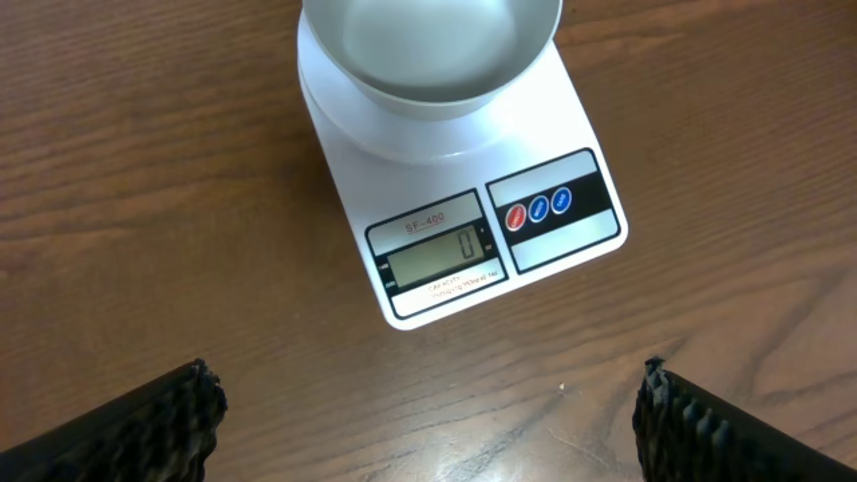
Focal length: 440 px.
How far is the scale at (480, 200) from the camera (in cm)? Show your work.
Actual size ≈ 14.9 cm
Edge pixels: (334, 180), (574, 92)
Size in pixels = √((574 - 334)² + (180 - 92)²) = 256 px
Distance = focal length · actual size / size in pixels = 440 · 14.9 / 256 = 25.6 cm
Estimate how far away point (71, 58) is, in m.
0.269
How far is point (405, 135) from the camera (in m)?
0.233
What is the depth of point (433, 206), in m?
0.244
